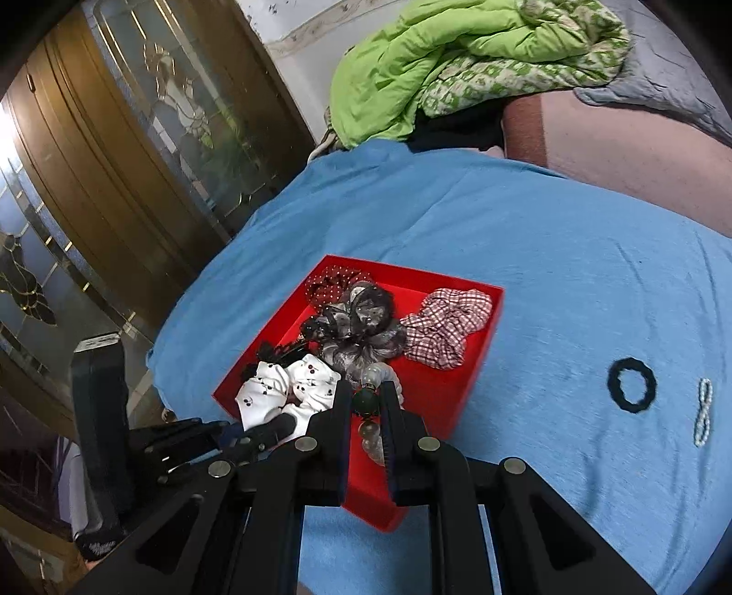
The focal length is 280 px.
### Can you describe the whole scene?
A black robotic gripper reaches over a bed covered with a blue sheet, where a red tray holds several scrunchies and other hair accessories. A dark ring-shaped hair tie and a small pale item lie on the sheet to the right. Behind them are a bright green quilt, a grey pillow or cloth and a brown-framed door or window with decorative glass.

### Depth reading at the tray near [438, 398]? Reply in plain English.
Depth: 23.0 centimeters.

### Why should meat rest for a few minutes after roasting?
So it keeps more of its juices.

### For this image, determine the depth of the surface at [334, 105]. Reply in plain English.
Maybe 65.0 centimeters.

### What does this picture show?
It shows a black gripper above a red tray of hair accessories on a blue-covered bed.

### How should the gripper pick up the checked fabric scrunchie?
Pinch a fold of fabric and lift.

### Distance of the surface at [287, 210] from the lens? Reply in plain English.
Estimated at 57.2 centimeters.

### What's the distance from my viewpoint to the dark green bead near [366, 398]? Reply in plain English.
11.3 centimeters from the camera.

